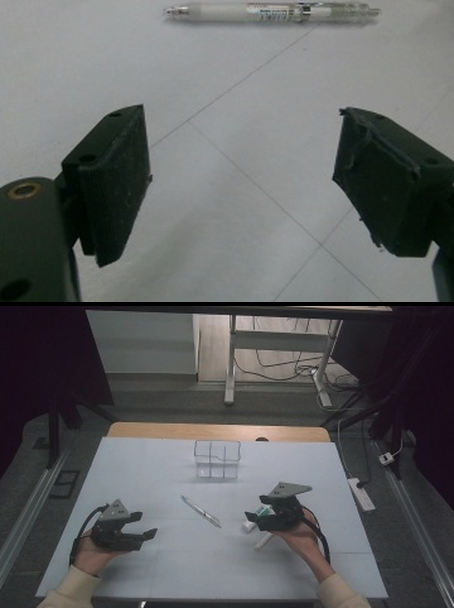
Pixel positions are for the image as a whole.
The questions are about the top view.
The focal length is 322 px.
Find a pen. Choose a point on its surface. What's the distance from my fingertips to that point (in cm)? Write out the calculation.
Where the fingertips would meet: at (236, 146), depth ≈ 10.8 cm
Pen: at (271, 11), depth ≈ 21.1 cm
Forward = object depth − fingertip depth = 21.1 − 10.8 = 10.3 cm
Right of the fingertips ≈ 2.8 cm
Down from the fingertips ≈ -9.3 cm
Straight-line distance = √(forward² + right² + down²) = √(10.3² + 2.8² + (-9.3)²) = 14.2 cm
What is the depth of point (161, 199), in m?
0.153
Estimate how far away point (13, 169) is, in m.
0.153
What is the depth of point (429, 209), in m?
0.078
